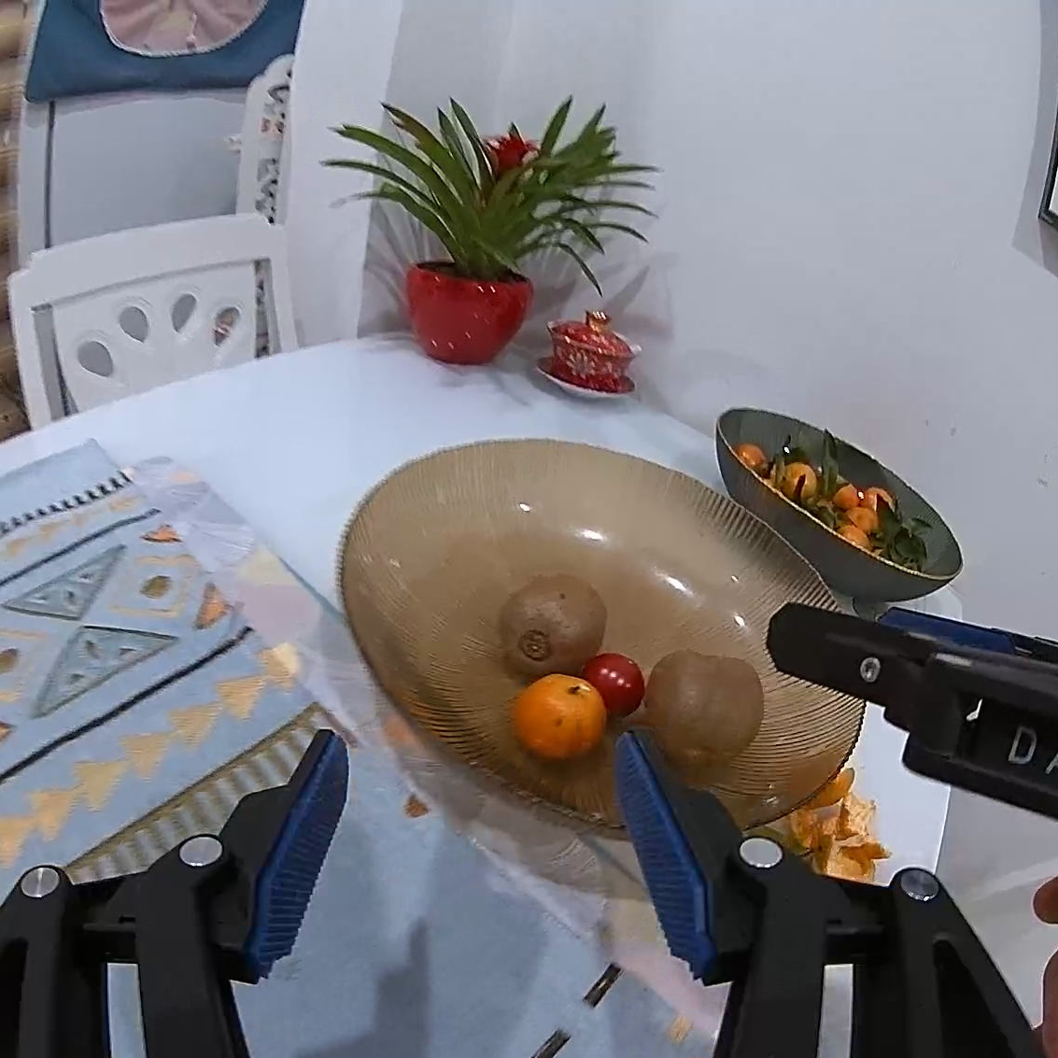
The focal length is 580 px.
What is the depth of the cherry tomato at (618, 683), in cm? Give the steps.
Physical size: about 3.3 cm
Edges: (600, 654), (635, 709)
Size in pixels = sqrt((635 - 600)^2 + (709 - 654)^2) = 65 px
Depth = focal length * physical size / size in pixels = 580 * 3.3 / 65 = 29.4 cm
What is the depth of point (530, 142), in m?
0.502
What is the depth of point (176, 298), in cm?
56.2
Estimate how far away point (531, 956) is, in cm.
18.4
